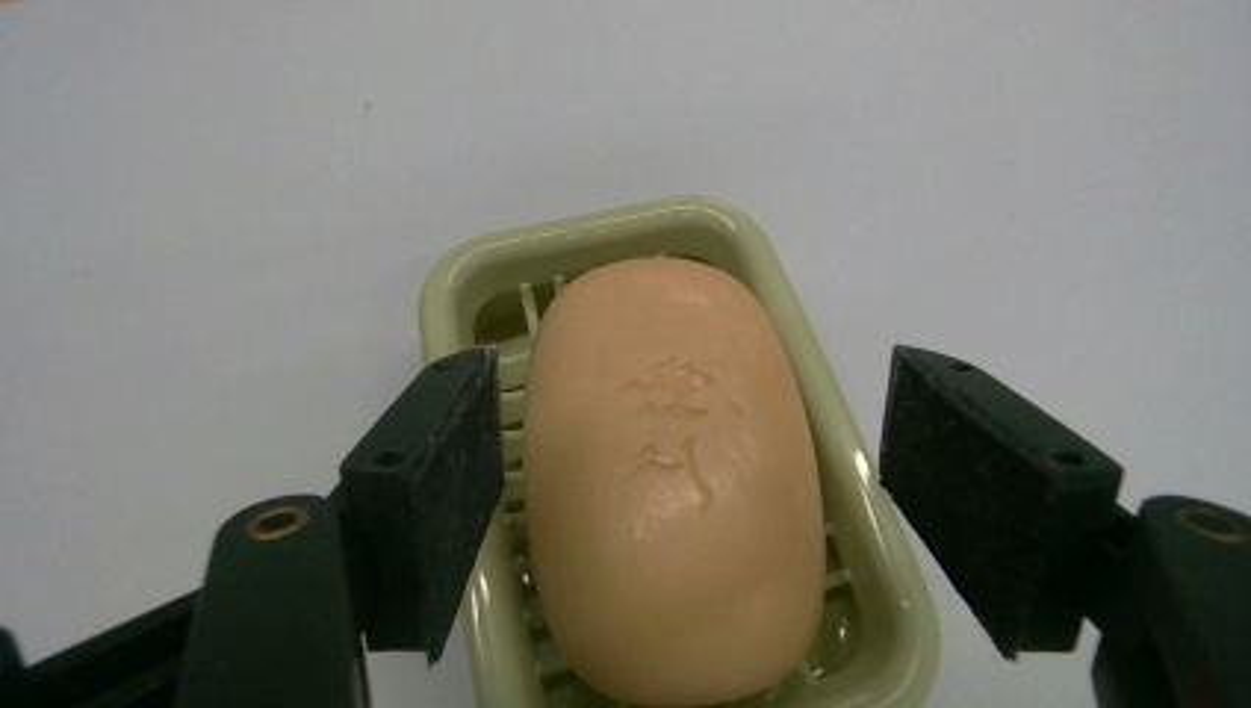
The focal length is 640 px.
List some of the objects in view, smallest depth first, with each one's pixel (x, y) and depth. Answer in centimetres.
orange soap bar: [674, 482]; 10.8 cm
green plastic soap dish: [877, 641]; 12.0 cm

